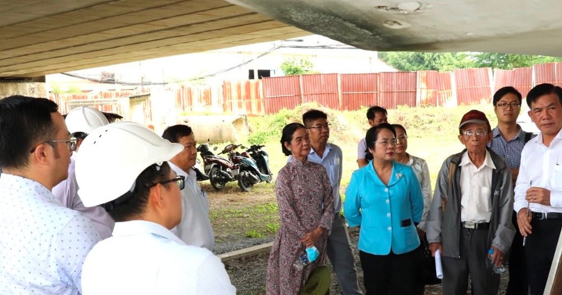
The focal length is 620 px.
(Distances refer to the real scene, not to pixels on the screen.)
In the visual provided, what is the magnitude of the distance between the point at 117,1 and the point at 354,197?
3098 mm

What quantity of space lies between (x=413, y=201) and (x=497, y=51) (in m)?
2.31

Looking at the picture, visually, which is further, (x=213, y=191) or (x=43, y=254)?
(x=213, y=191)

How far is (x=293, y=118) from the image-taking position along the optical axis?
24.0 meters

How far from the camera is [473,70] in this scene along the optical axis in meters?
25.8

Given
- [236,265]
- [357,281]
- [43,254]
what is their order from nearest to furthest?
1. [43,254]
2. [357,281]
3. [236,265]

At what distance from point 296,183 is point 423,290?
160cm

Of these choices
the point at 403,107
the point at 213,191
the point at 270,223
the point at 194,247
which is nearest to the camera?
the point at 194,247

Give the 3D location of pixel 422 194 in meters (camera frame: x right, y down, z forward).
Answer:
(1.10, 0.37, 4.80)

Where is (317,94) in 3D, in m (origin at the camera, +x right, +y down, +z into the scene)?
(1.56, -2.27, 26.41)

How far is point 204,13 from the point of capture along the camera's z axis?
6882 millimetres

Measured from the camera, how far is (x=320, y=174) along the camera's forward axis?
16.2 feet

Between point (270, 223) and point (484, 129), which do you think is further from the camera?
point (270, 223)

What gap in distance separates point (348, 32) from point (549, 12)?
69 cm

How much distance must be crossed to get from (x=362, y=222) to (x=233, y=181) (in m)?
11.1

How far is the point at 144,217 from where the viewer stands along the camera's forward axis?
1770 mm

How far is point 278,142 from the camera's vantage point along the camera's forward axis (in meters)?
21.9

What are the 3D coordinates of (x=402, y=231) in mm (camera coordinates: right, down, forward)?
(888, 617, 4528)

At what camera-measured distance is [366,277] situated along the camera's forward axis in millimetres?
4665

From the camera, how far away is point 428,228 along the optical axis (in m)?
4.55

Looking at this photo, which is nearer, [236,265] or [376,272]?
[376,272]

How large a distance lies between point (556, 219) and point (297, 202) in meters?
1.84

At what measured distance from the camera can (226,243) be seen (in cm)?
866
